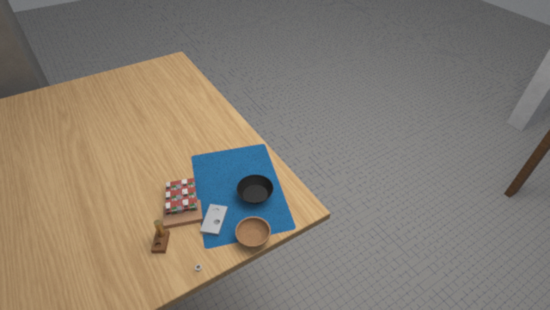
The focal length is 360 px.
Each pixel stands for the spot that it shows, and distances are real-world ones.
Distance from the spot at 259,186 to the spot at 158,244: 33.6 cm
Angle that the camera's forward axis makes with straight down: 46 degrees
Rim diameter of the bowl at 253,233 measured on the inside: 8.8 cm
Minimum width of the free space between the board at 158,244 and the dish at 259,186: 21.5 cm
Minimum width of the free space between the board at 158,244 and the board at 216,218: 8.4 cm
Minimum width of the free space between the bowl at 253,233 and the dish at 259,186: 4.6 cm
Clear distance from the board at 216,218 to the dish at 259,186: 4.5 cm
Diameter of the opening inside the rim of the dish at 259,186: 10.8 cm
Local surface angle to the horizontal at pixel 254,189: 2 degrees
